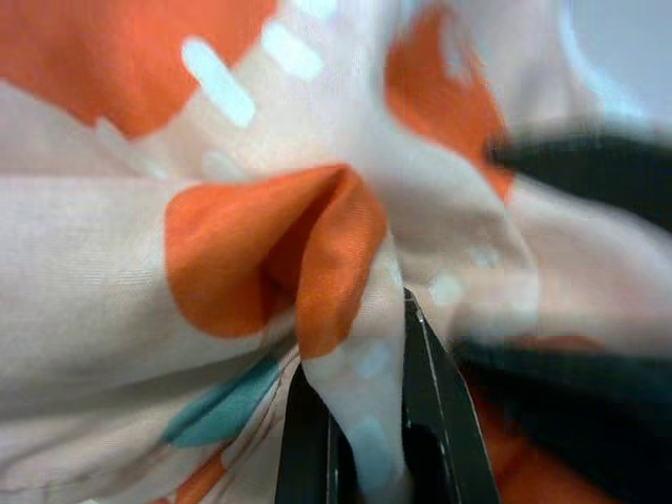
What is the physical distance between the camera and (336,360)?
0.206 ft

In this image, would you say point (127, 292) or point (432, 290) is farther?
point (432, 290)

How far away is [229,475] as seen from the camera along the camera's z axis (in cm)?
8.3

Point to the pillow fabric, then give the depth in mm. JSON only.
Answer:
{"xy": [347, 347], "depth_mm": 64}

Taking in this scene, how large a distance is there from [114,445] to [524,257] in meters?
0.10

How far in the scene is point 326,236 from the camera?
67mm

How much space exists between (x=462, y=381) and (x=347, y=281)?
0.03m

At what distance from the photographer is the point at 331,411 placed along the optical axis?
0.06m

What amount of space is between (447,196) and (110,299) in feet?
0.24

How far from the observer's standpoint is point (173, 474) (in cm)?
8.1

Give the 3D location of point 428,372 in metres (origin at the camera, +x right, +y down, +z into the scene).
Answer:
(0.016, 0.021, 0.075)

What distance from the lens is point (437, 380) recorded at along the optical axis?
7.2cm

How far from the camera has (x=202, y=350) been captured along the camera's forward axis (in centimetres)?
7.0

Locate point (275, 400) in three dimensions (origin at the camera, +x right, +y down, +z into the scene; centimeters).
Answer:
(-1.3, 3.1, 8.8)

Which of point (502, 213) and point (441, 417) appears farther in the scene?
point (502, 213)

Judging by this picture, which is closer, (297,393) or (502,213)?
(297,393)

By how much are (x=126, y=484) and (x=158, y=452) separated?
0.038ft

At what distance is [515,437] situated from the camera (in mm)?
84
